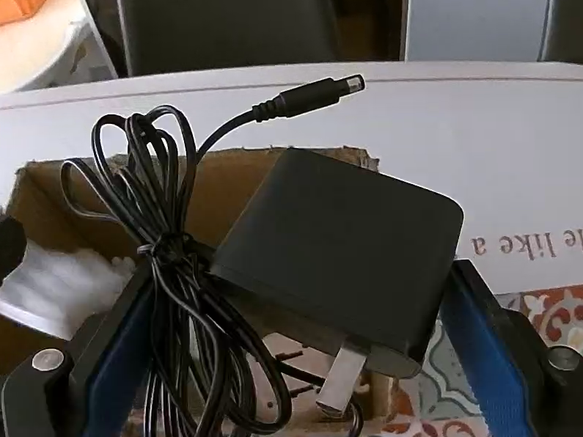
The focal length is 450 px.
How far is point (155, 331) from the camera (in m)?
0.10
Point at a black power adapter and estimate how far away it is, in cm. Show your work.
Position in the image: (345, 247)
Endpoints: (218, 247), (435, 318)
Apparent span = √((435 − 218)² + (318 − 247)²) = 228 px
Real span ≈ 5.2 cm
Depth = focal length × real span ÷ apparent span = 450 × 5.2 ÷ 228 = 10.3 cm
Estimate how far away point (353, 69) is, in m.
0.54
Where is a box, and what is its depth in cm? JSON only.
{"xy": [231, 174], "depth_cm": 26.6}
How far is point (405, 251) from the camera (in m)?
0.10
